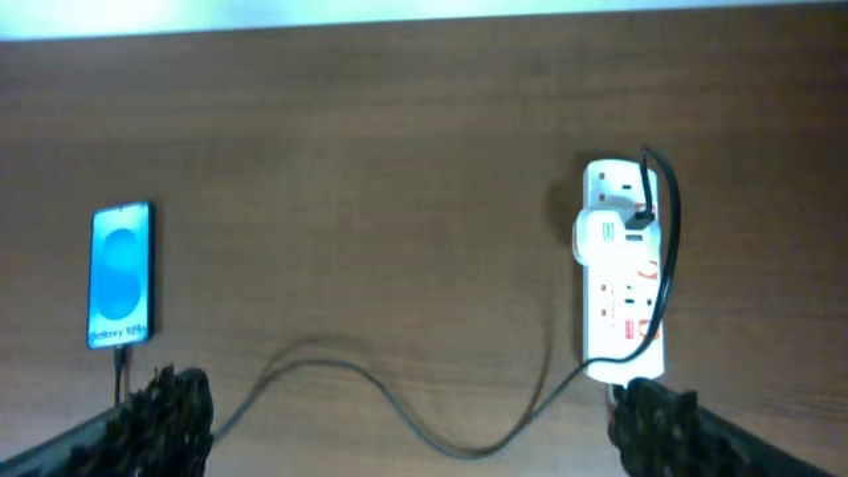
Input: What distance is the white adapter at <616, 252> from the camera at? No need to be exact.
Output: 37 centimeters
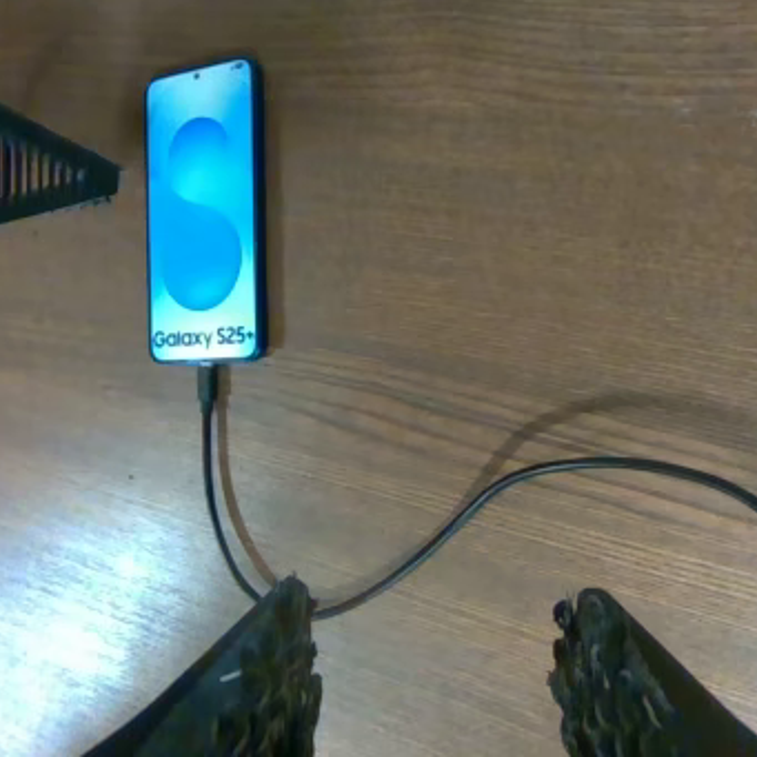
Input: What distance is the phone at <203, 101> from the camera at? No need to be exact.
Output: 38 centimeters
